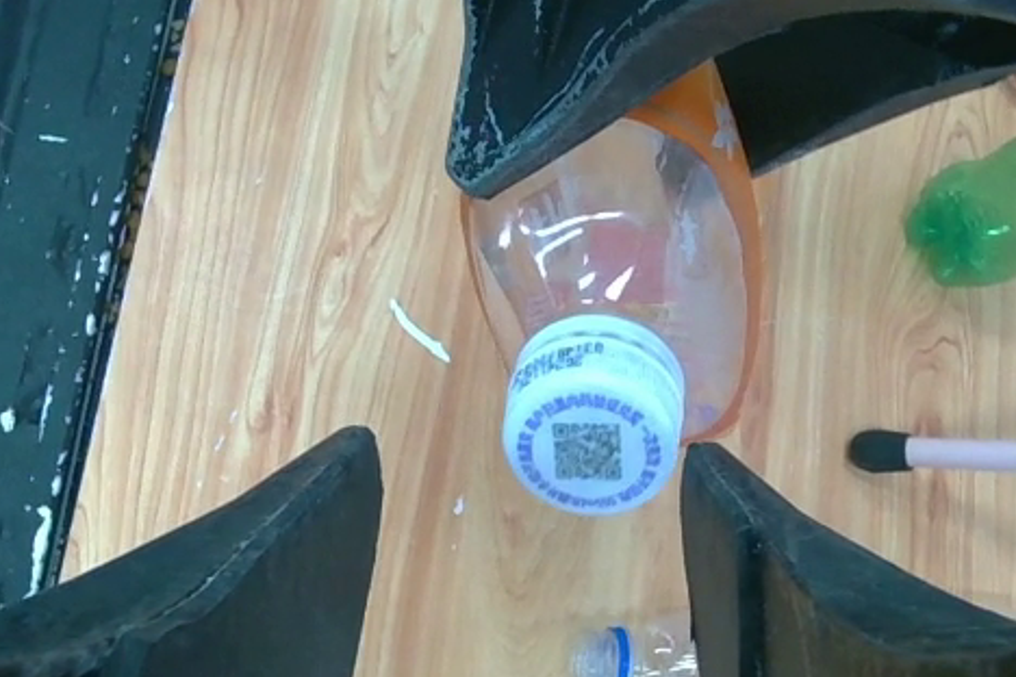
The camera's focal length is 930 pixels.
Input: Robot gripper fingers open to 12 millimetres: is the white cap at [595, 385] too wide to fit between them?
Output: yes
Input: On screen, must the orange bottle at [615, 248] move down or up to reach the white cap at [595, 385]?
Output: down
